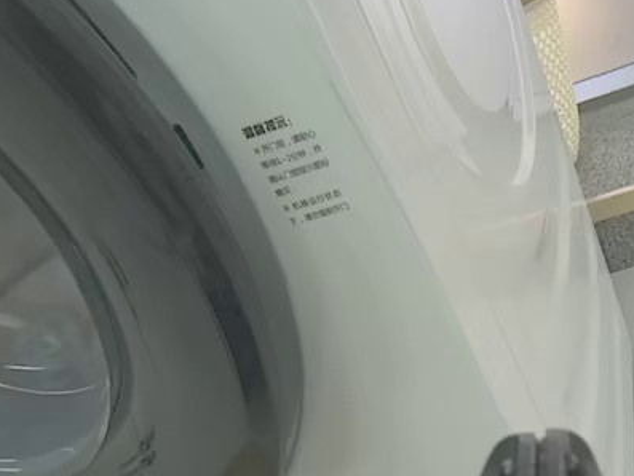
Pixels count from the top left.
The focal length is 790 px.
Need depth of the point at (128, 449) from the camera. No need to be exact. 474 mm
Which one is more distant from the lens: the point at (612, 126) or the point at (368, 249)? the point at (612, 126)
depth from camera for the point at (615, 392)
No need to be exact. 721 mm
